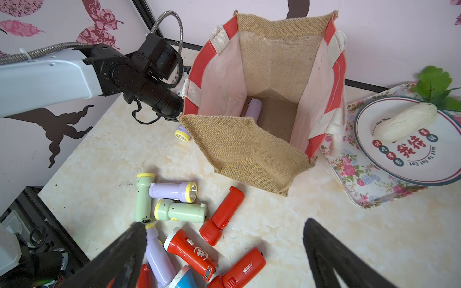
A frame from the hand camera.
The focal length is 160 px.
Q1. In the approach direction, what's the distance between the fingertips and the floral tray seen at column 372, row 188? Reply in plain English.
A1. Approximately 208 mm.

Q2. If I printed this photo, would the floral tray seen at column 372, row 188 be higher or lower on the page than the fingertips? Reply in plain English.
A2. In the photo, the floral tray seen at column 372, row 188 appears higher than the fingertips.

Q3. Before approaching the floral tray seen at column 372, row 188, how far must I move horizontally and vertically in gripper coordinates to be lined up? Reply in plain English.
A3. The in-plane displacement from the gripper axis to the floral tray seen at column 372, row 188 amounts to 318 mm right and 158 mm down.

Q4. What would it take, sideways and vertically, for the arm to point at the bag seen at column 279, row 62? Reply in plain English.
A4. About 113 mm right and 70 mm up.

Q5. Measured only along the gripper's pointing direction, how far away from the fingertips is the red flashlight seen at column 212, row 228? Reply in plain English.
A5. Looks like 167 mm.

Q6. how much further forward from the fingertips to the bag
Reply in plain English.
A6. Around 313 mm to go.

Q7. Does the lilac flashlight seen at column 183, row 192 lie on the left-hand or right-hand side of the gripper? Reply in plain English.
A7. Left!

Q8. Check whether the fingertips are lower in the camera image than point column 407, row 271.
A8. No.

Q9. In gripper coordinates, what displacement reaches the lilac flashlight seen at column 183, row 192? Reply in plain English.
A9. Shift 101 mm left, 193 mm down and 230 mm forward.

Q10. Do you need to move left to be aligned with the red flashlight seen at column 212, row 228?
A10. yes

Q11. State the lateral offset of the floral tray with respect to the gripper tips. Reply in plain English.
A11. 318 mm right, approximately.

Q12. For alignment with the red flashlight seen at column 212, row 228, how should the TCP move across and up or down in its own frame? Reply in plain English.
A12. Aligning the claw with the red flashlight seen at column 212, row 228 in the gripper's frame takes 28 mm left and 228 mm down.

